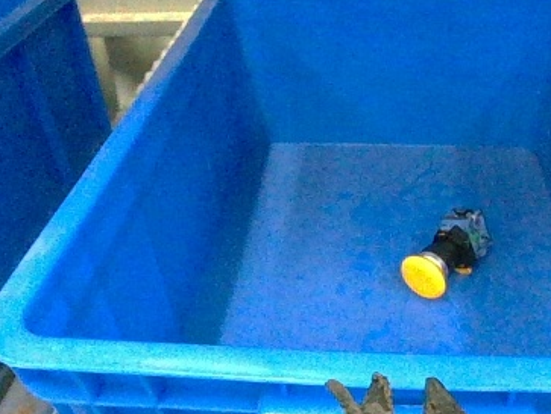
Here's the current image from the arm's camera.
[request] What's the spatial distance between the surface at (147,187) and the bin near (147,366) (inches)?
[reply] 7.0
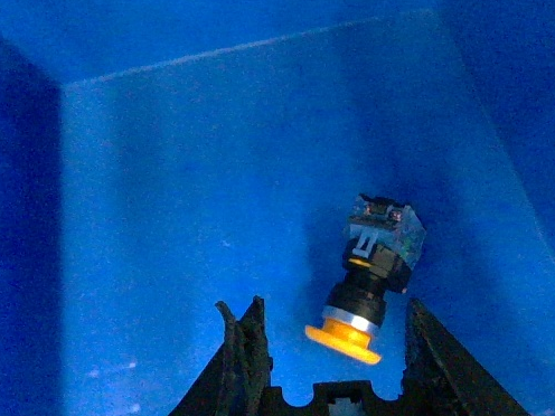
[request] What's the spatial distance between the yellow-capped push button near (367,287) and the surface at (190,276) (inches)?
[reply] 4.3
